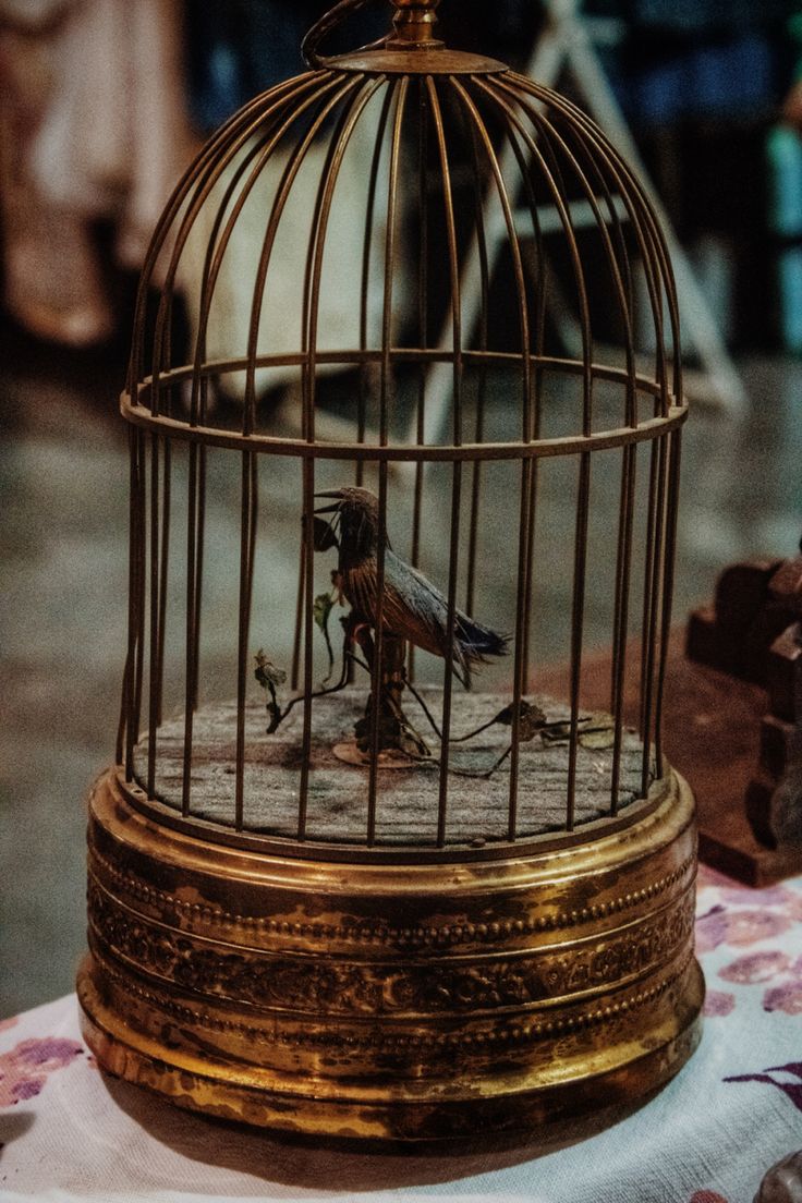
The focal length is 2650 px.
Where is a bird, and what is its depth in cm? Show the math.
Position in the image: (399, 587)
Endpoints: (315, 494), (474, 667)
Apparent size = √((474 - 315)² + (667 - 494)²) = 235 px
Physical size ≈ 6.1 cm
Depth = focal length × physical size / apparent size = 2650 × 6.1 / 235 = 68.8 cm
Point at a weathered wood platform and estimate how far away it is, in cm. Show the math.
Position in the image: (396, 784)
Endpoints: (136, 762), (638, 784)
Apparent size = √((638 - 136)² + (784 - 762)²) = 502 px
Physical size ≈ 13.3 cm
Depth = focal length × physical size / apparent size = 2650 × 13.3 / 502 = 70.2 cm
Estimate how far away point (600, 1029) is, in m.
0.678
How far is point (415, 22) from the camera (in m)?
0.678
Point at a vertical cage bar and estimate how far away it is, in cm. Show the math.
Position in the image: (385, 437)
Endpoints: (367, 840), (403, 76)
Apparent size = √((403 - 367)² + (840 - 76)²) = 765 px
Physical size ≈ 19.6 cm
Depth = focal length × physical size / apparent size = 2650 × 19.6 / 765 = 67.9 cm
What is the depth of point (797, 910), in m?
0.811
